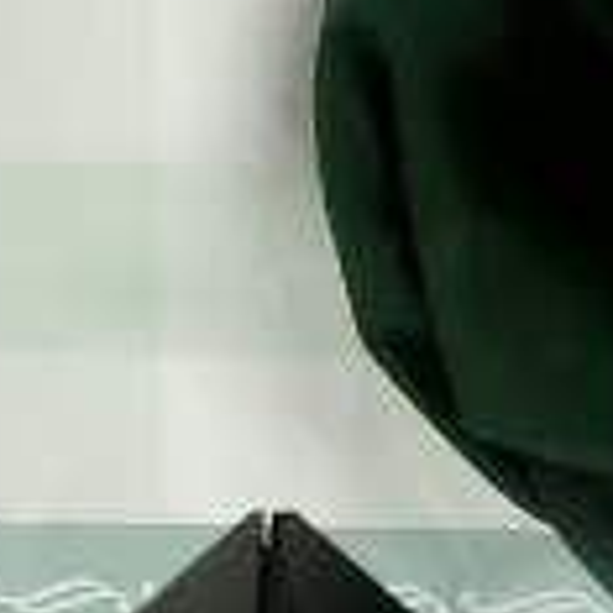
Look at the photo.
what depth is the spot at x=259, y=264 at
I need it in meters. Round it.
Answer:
0.25 meters.
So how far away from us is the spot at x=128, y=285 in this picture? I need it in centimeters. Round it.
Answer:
25 centimeters.
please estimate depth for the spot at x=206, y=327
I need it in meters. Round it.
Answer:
0.25 meters.
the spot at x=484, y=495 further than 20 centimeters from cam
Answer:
Yes.
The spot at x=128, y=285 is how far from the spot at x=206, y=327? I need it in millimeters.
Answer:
19 millimeters.
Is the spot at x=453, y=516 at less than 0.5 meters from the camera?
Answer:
Yes.
